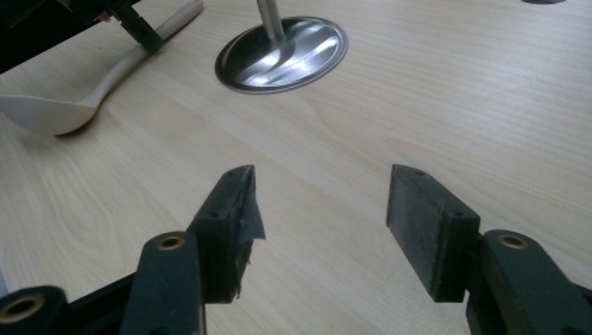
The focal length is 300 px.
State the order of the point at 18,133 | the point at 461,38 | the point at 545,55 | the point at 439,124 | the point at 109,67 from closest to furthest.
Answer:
the point at 439,124
the point at 545,55
the point at 461,38
the point at 18,133
the point at 109,67

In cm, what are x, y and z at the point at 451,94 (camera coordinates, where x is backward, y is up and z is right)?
(-25.4, 6.1, 13.1)

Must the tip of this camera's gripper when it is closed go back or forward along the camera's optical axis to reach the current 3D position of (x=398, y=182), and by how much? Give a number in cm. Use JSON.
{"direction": "back", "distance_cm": 1.7}

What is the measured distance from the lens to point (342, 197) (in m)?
0.21

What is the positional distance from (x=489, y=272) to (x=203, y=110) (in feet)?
0.93

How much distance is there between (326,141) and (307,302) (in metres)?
0.12

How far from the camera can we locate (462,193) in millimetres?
199

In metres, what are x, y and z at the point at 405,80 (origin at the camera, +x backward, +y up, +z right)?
(-0.274, 0.079, 0.100)

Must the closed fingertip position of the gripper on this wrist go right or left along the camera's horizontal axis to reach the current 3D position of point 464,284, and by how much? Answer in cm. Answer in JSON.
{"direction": "right", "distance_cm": 3.3}

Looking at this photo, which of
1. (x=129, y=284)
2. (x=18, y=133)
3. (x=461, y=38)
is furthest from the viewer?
(x=18, y=133)

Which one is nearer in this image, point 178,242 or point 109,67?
point 178,242

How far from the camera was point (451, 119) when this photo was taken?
237 millimetres

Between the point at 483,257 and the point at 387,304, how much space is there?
0.12 metres

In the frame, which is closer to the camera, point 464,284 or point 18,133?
point 464,284

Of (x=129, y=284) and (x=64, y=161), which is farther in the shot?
(x=64, y=161)

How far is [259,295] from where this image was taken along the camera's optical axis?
185 mm

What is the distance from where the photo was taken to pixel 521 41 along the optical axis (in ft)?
0.91

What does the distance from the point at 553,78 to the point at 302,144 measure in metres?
0.21

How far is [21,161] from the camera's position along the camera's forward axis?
1.022 ft

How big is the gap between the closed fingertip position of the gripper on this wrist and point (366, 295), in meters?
0.10

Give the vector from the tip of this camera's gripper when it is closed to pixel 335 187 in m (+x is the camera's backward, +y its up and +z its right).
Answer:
(-0.108, -0.008, 0.020)

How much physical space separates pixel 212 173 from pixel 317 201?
0.304 ft

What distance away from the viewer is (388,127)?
24.5cm

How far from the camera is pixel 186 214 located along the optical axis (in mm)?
232

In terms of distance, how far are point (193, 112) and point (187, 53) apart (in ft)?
0.39

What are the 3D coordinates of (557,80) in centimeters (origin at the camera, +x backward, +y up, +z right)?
(-24.0, 6.9, 20.9)

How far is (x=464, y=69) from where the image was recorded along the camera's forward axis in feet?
0.88
